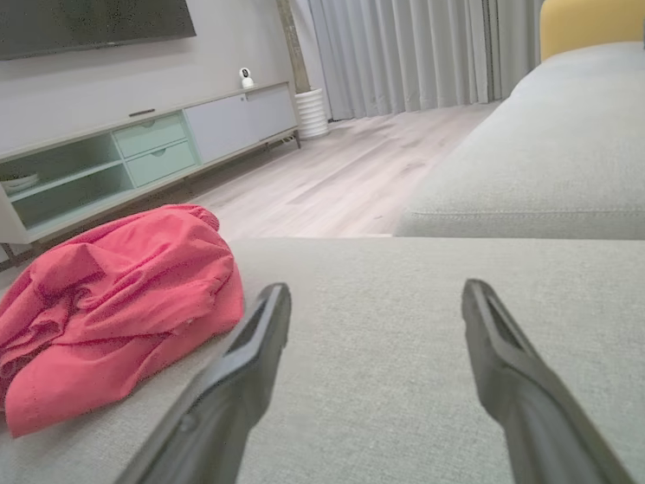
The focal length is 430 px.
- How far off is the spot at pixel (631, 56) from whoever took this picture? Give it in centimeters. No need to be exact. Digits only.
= 152
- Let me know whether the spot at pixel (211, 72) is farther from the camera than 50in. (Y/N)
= Y
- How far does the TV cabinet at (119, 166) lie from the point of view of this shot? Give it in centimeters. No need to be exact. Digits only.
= 227
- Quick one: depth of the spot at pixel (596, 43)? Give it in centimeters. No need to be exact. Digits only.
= 224
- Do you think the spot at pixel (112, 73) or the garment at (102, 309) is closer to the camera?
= garment at (102, 309)
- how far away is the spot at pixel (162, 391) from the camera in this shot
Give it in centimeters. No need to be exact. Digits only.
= 31
